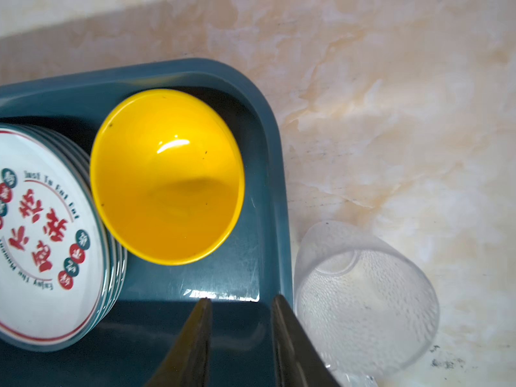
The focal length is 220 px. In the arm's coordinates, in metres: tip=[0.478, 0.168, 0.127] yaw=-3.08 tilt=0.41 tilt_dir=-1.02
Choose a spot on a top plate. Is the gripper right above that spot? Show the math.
Top plate: at (24, 254)
Going straight down, the gripper lands at: (261, 228)
Gap right in the image ≈ -0.237 m
Gap up in the image ≈ -0.031 m
Image right, in the arm's axes = (cos(yaw), sin(yaw)) = (cos(-3.08), sin(-3.08)) = (-0.998, -0.062)
Image up, in the arm's axes = (-sin(yaw), cos(yaw)) = (0.062, -0.998)
Move = gap right × image right + gap up × image up = -0.237 × (-0.998, -0.062) + (-0.031) × (0.062, -0.998) = (0.235, 0.046) m
New position = tip + move = (0.478, 0.168) + (0.235, 0.046) = (0.713, 0.214) m
Length of the move = √(0.235² + 0.046²) = 0.239 m
Lined up (within 0.02 m)? 0.239 ≥ 0.02, so no
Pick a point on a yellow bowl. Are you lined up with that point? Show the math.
Yellow bowl: at (168, 175)
Going straight down, the gripper lands at: (261, 228)
Gap right in the image ≈ -0.082 m
Gap up in the image ≈ 0.046 m
Image right, in the arm's axes = (cos(yaw), sin(yaw)) = (cos(-3.08), sin(-3.08)) = (-0.998, -0.062)
Image up, in the arm's axes = (-sin(yaw), cos(yaw)) = (0.062, -0.998)
Move = gap right × image right + gap up × image up = -0.082 × (-0.998, -0.062) + 0.046 × (0.062, -0.998) = (0.085, -0.041) m
New position = tip + move = (0.478, 0.168) + (0.085, -0.041) = (0.563, 0.127) m
Length of the move = √(0.085² + (-0.041)²) = 0.094 m
Lined up (within 0.02 m)? 0.094 ≥ 0.02, so no
